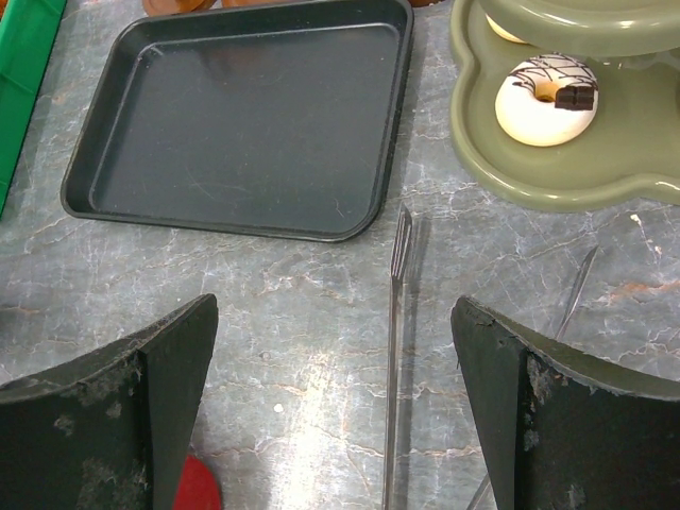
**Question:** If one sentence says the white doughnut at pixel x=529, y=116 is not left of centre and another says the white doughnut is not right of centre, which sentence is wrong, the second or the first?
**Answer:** The second

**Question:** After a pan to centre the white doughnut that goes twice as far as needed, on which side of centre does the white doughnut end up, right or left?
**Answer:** Left

